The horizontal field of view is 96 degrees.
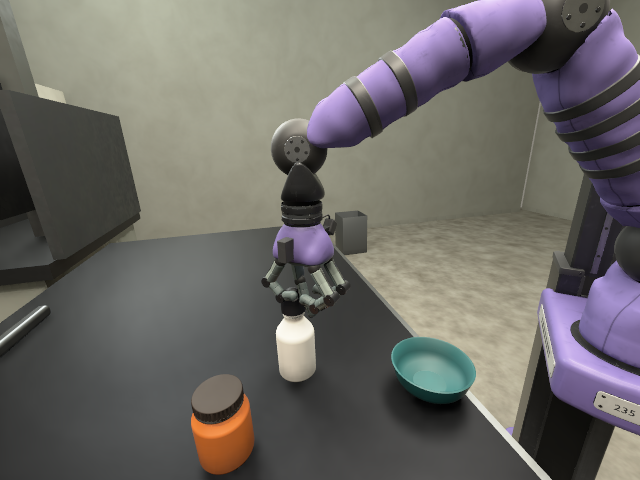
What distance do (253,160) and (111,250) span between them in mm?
2737

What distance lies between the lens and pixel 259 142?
12.161 feet

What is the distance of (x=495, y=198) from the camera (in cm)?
485.5

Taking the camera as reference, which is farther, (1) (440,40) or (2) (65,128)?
(2) (65,128)

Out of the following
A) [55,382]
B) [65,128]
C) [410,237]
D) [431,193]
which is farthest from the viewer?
[431,193]

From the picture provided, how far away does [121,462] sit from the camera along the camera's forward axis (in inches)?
15.45

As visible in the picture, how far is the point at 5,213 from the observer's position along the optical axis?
1205 millimetres

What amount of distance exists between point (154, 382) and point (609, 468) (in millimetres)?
1685

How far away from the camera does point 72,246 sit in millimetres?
1179

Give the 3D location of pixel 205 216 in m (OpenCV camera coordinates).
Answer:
(-1.502, -0.308, 3.815)

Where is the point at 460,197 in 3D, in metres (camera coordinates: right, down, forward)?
(2.263, -0.684, 4.683)

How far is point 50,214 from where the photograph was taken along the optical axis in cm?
107.2

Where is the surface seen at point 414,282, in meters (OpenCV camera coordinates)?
(0.873, 0.393, 2.686)

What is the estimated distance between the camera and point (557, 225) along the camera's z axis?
4.21 meters

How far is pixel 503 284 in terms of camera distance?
2.59m

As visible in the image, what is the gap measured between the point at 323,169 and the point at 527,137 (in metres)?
3.40

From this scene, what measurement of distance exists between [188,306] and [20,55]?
2830 mm

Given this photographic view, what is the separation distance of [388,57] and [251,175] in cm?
365.2

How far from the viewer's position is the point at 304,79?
3616 mm

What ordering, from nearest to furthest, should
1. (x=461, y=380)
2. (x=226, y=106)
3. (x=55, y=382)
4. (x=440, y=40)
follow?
(x=440, y=40) → (x=461, y=380) → (x=55, y=382) → (x=226, y=106)

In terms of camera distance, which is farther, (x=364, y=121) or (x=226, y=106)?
(x=226, y=106)

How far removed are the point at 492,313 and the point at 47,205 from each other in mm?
2624
